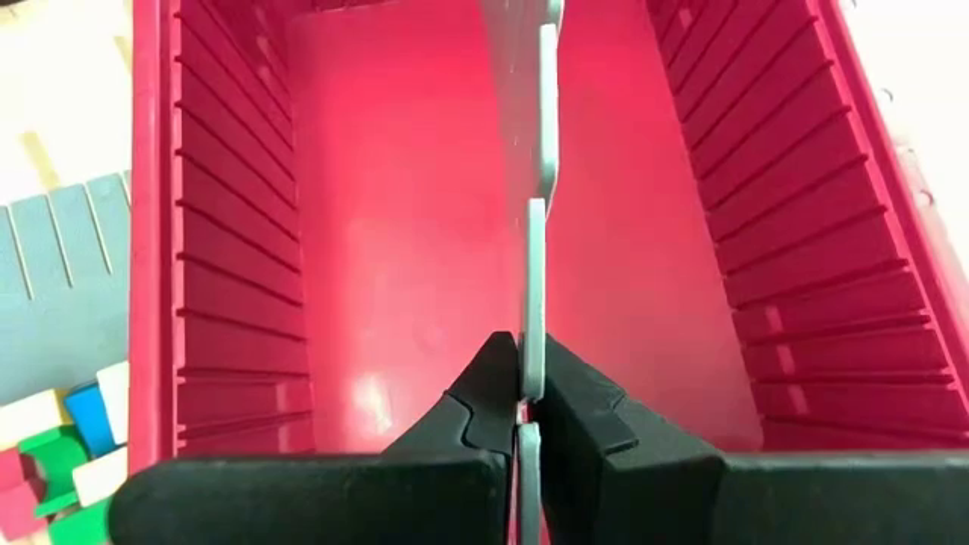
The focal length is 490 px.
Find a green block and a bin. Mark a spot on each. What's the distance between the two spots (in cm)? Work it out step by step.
Green block: at (55, 448), depth: about 38.2 cm
Bin: at (759, 285), depth: about 38.7 cm
Difference in the image plane: about 56.9 cm
Depth difference = 38.7 - 38.2 = 0.5 cm
Distance = sqrt(difference in the image plane^2 + depth difference^2) = sqrt(56.9^2 + 0.5^2) = 56.9 cm
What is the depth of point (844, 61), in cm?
28.8
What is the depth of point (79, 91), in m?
0.480
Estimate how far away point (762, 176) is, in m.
0.369
